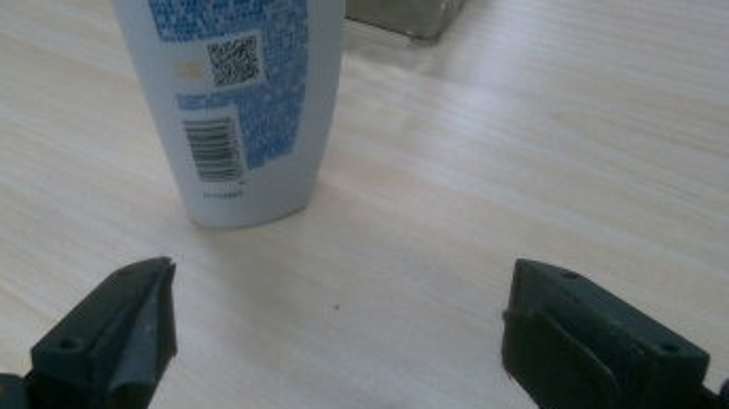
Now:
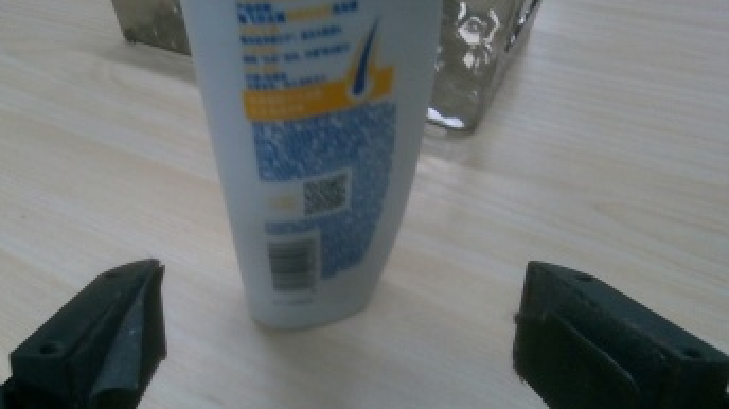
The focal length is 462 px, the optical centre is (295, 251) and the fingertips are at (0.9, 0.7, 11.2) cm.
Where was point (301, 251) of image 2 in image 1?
[220, 131]
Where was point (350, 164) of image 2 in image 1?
[257, 25]
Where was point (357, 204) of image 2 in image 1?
[273, 78]
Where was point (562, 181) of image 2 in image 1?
[523, 90]
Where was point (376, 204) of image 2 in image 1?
[296, 81]
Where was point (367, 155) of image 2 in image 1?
[275, 16]
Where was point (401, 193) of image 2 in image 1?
[327, 72]
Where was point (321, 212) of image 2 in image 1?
[233, 85]
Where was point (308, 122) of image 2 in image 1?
out of view
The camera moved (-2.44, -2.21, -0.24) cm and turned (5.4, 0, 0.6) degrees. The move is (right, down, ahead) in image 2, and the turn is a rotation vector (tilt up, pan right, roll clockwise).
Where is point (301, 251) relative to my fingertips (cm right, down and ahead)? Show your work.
Same point in image 1: (220, 131)
Lens distortion: small
Without the rotation = (220, 131) rotated by (-5.4, 0, -0.6) degrees = (220, 177)
Parallax in x = 220 - 301 = -81 px
Pixels from centre = 220 - 295 = -75 px
Depth = (focal length · move right - pixels from centre · move ahead) / parallax = (462 · (-2.44) - (-75) · (-0.24)) / (-81) = (-1127.28 - 18) / (-81) = -1145.28 / (-81) = 14.1 cm
Right of the camera = (x - centre x) · depth / focal length = (301 - 295) · 14.1 / 462 = 0.2 cm
Down from the camera = (y - centre y) · depth / focal length = (251 - 251) · 14.1 / 462 = 0.0 cm
Offset = (right, down, depth) - fingertips = (0.2, 0.0, 14.1) - (0.9, 0.7, 11.2) = (-0.7, -0.7, 2.9) cm
If I closed now, would that point be between the fingertips? no
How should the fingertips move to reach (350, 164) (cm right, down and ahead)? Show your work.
Same point in image 1: (257, 25)
Lens distortion: small
Without the rotation = (257, 25) rotated by (-5.4, 0, -0.6) degrees = (256, 77)
Parallax in x = 256 - 350 = -94 px
Pixels from centre = 256 - 295 = -39 px
Depth = (focal length · move right - pixels from centre · move ahead) / parallax = (462 · (-2.44) - (-39) · (-0.24)) / (-94) = (-1127.28 - 9.36) / (-94) = -1136.64 / (-94) = 12.1 cm
Right of the camera = (x - centre x) · depth / focal length = (350 - 295) · 12.1 / 462 = 1.4 cm
Down from the camera = (y - centre y) · depth / focal length = (164 - 251) · 12.1 / 462 = -2.3 cm
Offset = (right, down, depth) - fingertips = (1.4, -2.3, 12.1) - (0.9, 0.7, 11.2) = (0.5, -3.0, 0.9) cm
If I closed now, would that point be between the fingertips? no
